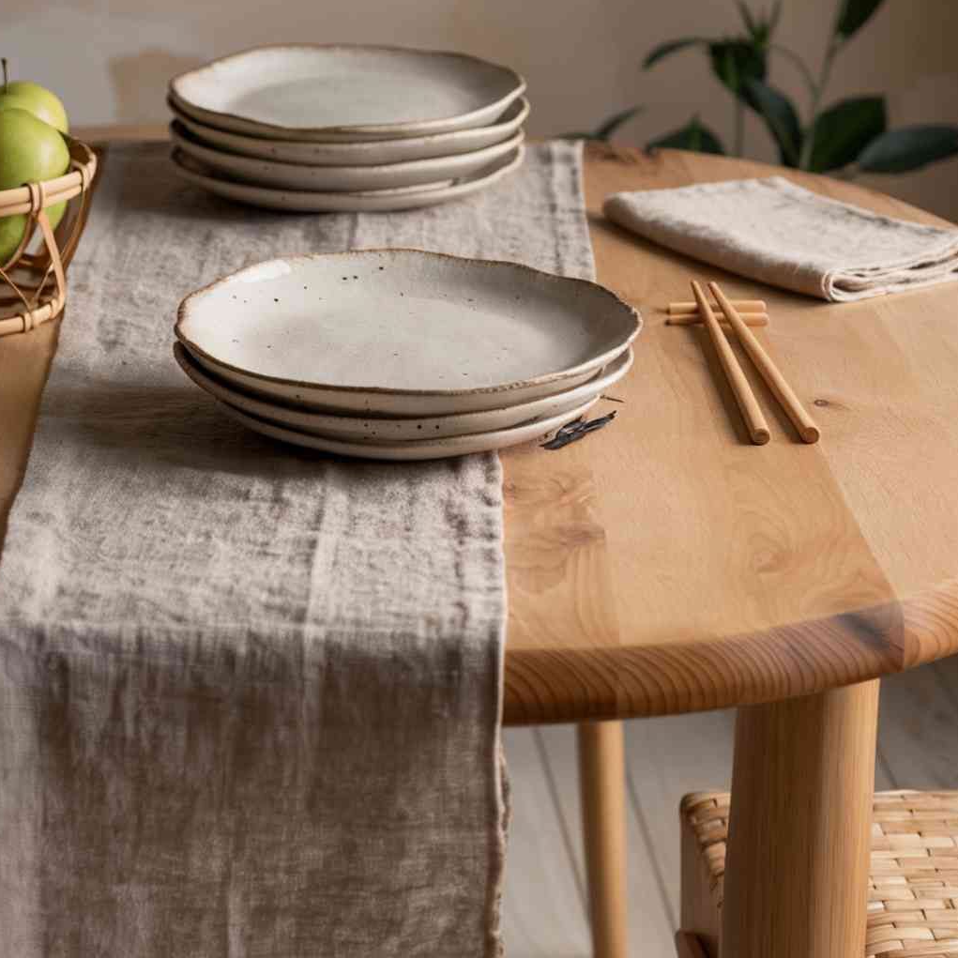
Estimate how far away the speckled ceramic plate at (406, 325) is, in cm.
147.5
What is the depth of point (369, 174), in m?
1.794
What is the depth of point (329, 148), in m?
1.785
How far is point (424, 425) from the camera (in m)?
1.361
